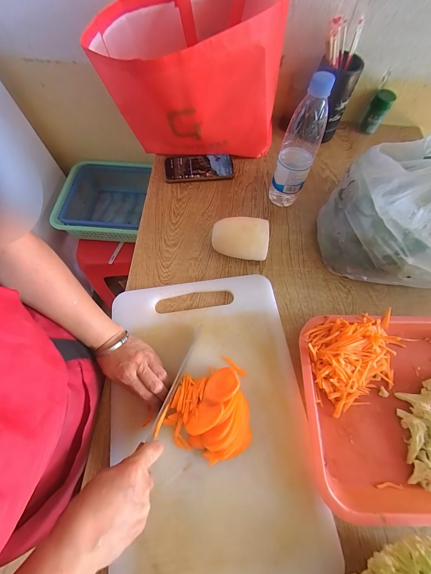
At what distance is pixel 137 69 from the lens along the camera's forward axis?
39.6 cm

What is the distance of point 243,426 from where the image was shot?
0.359m

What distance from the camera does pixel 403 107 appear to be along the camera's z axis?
2.077ft

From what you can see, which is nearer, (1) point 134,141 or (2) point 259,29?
(2) point 259,29

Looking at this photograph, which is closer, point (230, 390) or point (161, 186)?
point (230, 390)

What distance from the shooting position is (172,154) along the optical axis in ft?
1.978

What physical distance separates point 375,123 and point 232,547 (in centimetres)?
92.2

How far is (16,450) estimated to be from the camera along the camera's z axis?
127mm

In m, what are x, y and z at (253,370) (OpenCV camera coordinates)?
(0.061, 0.137, 0.393)

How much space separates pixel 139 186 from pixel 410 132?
2.830 feet

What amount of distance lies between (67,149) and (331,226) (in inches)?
35.91

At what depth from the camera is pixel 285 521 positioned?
316 millimetres

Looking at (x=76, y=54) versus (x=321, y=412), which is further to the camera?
(x=76, y=54)

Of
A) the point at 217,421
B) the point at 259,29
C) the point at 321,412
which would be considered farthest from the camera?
the point at 259,29

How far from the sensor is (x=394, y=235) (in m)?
0.364

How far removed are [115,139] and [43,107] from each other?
209mm

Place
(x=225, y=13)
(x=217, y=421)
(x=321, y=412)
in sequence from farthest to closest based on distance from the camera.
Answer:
1. (x=225, y=13)
2. (x=321, y=412)
3. (x=217, y=421)

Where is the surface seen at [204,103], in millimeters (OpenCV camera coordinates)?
(-22, -366, 479)

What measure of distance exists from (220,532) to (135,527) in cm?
13.1

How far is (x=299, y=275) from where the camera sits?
0.481 metres

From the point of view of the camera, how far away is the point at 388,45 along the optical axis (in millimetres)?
533

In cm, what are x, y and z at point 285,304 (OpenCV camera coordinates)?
(13.3, 3.3, 45.7)

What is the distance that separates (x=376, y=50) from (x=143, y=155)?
68.9 cm
